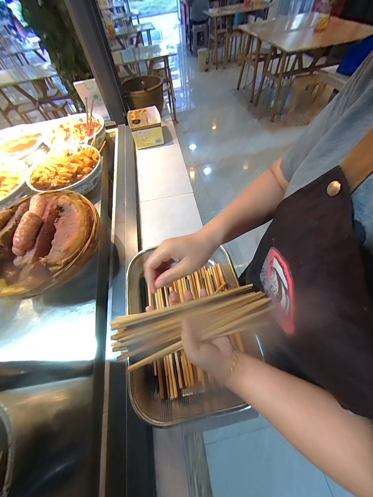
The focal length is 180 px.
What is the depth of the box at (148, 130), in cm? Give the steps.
Edge pixels: (142, 108), (150, 147)
Real size: about 19.4 cm
Apparent size = sqrt((150 - 142)^2 + (147 - 108)^2) = 40 px
Depth = focal length * real size / apparent size = 180 * 19.4 / 40 = 87.3 cm
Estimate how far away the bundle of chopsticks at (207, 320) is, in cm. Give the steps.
Edge pixels: (112, 350), (265, 294)
Real size: about 27.1 cm
Apparent size = sqrt((265 - 112)^2 + (350 - 294)^2) = 163 px
Depth = focal length * real size / apparent size = 180 * 27.1 / 163 = 29.9 cm
